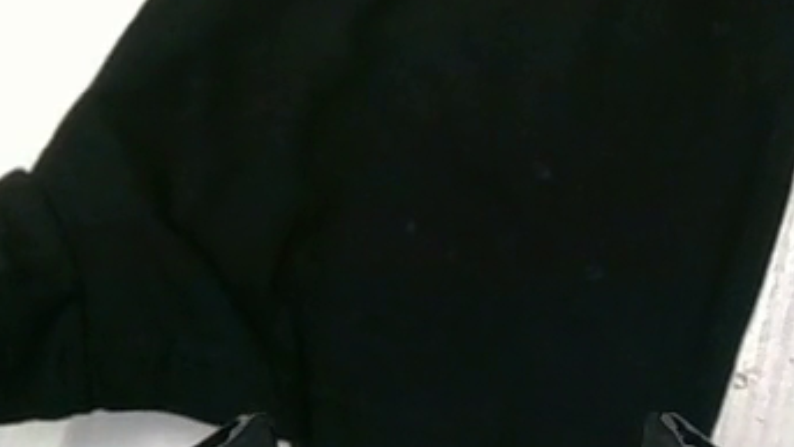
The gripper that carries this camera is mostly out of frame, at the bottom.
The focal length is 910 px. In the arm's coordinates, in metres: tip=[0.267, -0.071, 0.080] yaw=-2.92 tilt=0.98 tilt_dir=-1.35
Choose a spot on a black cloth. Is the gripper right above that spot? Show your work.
Black cloth: at (417, 179)
Spot straight below the gripper: (474, 427)
Offset right in the picture ≈ -0.014 m
Offset up in the picture ≈ 0.060 m
Picture right, in the arm's axes = (cos(yaw), sin(yaw)) = (cos(-2.92), sin(-2.92)) = (-0.976, -0.220)
Picture up, in the arm's axes = (-sin(yaw), cos(yaw)) = (0.220, -0.976)
Move = offset right · picture right + offset up · picture up = -0.014 · (-0.976, -0.220) + 0.060 · (0.220, -0.976) = (0.027, -0.055) m
Goal = tip + move = (0.267, -0.071) + (0.027, -0.055) = (0.294, -0.126) m
Length of the move = √(0.027² + (-0.055)²) = 0.061 m
Lined up (within 0.02 m)? 0.061 ≥ 0.02, so no
